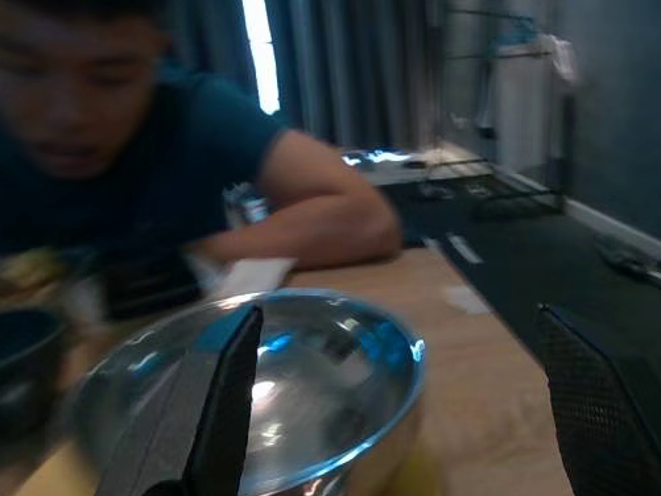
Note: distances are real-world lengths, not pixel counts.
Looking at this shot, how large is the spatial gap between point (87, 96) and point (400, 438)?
41.5cm

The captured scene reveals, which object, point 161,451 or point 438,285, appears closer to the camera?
point 161,451

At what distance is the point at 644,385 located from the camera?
7.6 cm

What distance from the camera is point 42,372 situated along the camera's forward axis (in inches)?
13.06

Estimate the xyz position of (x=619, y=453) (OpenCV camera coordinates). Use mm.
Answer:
(42, 30, 75)

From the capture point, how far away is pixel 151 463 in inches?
2.59

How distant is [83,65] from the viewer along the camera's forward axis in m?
0.450

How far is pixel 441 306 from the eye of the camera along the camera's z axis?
1.518 feet

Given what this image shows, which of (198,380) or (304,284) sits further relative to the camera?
(304,284)

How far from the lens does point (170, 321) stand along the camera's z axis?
30.4cm

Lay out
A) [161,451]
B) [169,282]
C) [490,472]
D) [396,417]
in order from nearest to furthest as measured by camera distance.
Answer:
1. [161,451]
2. [396,417]
3. [490,472]
4. [169,282]

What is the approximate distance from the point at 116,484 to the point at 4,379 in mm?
310

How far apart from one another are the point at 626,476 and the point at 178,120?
592 millimetres

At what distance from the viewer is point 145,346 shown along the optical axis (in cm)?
28.5

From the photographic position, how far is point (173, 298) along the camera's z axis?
416 millimetres

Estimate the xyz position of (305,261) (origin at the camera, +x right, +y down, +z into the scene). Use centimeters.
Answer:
(-2.6, 1.5, 56.3)

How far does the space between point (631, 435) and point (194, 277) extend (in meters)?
0.394

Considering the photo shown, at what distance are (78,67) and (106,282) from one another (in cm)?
18.2

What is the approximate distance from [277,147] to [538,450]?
1.367 ft

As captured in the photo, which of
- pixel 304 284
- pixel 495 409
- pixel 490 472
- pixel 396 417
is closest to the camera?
pixel 396 417

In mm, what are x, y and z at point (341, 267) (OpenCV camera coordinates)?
(12, 21, 571)

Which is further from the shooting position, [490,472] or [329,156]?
[329,156]

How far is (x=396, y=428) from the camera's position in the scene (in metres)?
0.210
